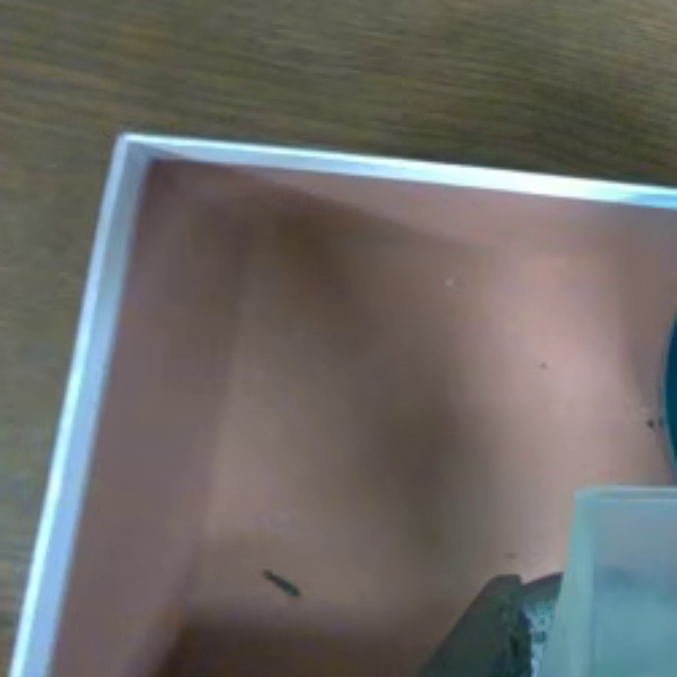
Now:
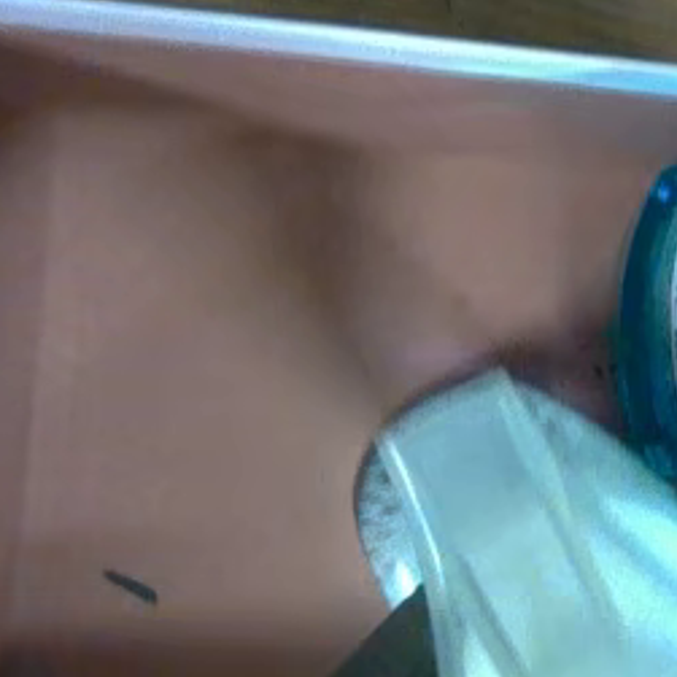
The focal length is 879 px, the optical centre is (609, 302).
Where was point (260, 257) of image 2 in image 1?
[392, 329]
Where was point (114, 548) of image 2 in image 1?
[271, 552]
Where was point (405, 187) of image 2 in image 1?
[504, 278]
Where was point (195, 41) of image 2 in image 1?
[376, 173]
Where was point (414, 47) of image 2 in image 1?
[521, 177]
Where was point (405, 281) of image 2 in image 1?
[501, 351]
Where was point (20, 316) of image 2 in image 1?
[216, 369]
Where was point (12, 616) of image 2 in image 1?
[192, 601]
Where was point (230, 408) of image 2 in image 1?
[364, 445]
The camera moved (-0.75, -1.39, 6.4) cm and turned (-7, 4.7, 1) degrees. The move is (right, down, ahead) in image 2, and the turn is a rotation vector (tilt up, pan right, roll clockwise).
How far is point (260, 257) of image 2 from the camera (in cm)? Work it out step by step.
Match in image 1: (392, 329)
Lens distortion: small
Corrected for the turn = (392, 329) rotated by (7, -4.7, -1) degrees = (312, 225)
Parallax in x = 312 - 260 = 52 px
Pixels from centre = 312 - 609 = -297 px
Depth = (focal length * move right - pixels from centre * move ahead) / parallax = (879 * (-0.75) - (-297) * 6.4) / 52 = (-659.25 - (-1900.8)) / 52 = 1241.55 / 52 = 23.9 cm
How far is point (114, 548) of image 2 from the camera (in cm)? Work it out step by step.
Match in image 1: (271, 552)
Lens distortion: small
Corrected for the turn = (271, 552) rotated by (7, -4.7, -1) degrees = (200, 452)
Parallax in y = 452 - 548 = -96 px
Pixels from centre = 452 - 302 = 150 px
Depth = (focal length * move down - pixels from centre * move ahead) / parallax = (879 * (-1.39) - 150 * 6.4) / (-96) = (-1221.81 - 960) / (-96) = -2181.81 / (-96) = 22.7 cm
